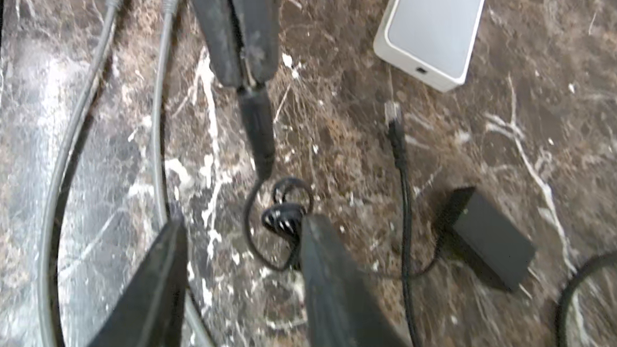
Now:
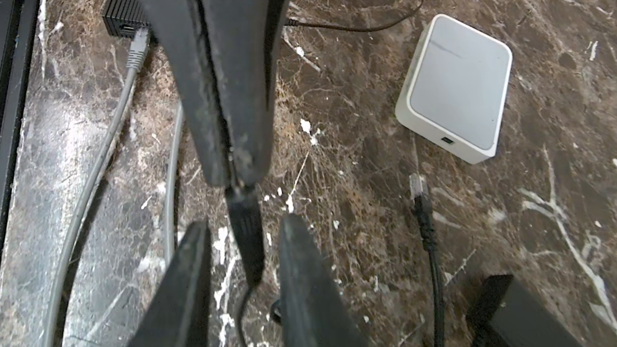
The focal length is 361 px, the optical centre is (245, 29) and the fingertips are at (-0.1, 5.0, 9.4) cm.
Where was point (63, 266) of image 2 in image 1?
[53, 196]
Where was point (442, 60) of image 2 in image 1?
out of view
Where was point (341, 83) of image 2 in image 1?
[321, 19]
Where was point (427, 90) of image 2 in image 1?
[405, 23]
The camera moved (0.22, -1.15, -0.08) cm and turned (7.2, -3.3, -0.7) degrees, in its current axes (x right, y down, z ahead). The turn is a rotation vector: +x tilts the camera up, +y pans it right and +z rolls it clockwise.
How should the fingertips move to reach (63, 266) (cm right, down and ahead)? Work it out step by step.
In image 1: (53, 196)
Lens distortion: small, but non-square pixels can throw off triangulation
Depth by eye: about 22.4 cm
Right of the camera: about -11.4 cm
Down from the camera: about 13.8 cm
From the fingertips = (right, down, depth) - fingertips = (-11.4, 13.8, 22.4) - (-0.1, 5.0, 9.4) = (-11.3, 8.8, 13.0) cm
Between the fingers? no
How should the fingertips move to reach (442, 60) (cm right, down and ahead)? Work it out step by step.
In image 1: out of view, so can't triangulate
Depth by eye: about 30.1 cm
Right of the camera: about 16.5 cm
Down from the camera: about 2.4 cm
From the fingertips = (right, down, depth) - fingertips = (16.5, 2.4, 30.1) - (-0.1, 5.0, 9.4) = (16.6, -2.6, 20.7) cm
Between the fingers? no
